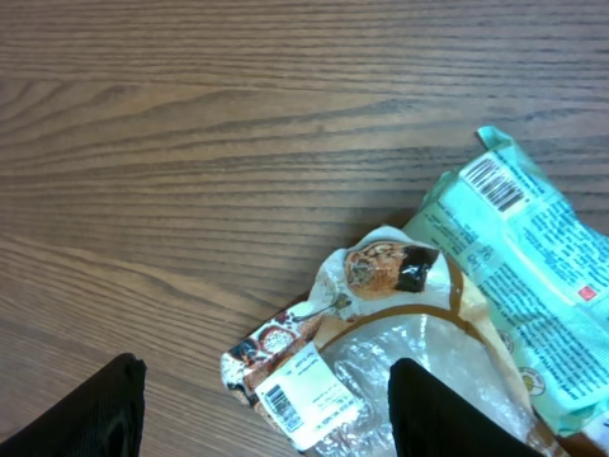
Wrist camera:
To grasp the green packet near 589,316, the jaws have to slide right.
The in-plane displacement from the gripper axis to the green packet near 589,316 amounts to 12.7cm right and 3.1cm down.
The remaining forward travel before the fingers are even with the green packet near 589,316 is 6.5cm.
